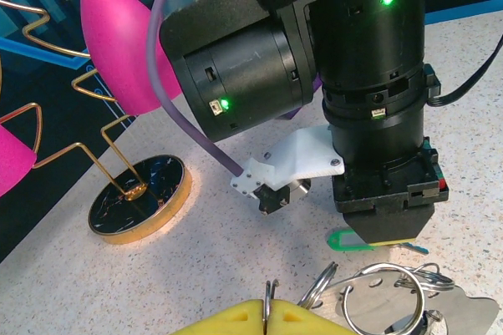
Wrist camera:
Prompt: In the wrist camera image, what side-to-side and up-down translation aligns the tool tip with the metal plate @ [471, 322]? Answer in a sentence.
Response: Go 9.5 cm to the right and 4.5 cm down.

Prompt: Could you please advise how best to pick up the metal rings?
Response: Grip one ring gently by its edge.

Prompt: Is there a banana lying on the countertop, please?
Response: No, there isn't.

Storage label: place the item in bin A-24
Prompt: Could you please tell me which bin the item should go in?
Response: Bin A-24

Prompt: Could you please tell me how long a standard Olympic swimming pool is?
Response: A standard Olympic swimming pool is 50 metres long.

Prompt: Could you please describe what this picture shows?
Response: A black robot arm with green indicator lights reaches down to a speckled countertop, near bright pink rounded objects on bent gold-coloured wire, a round dark base with a gold rim, some metal rings and a yellow piece at the bottom edge.

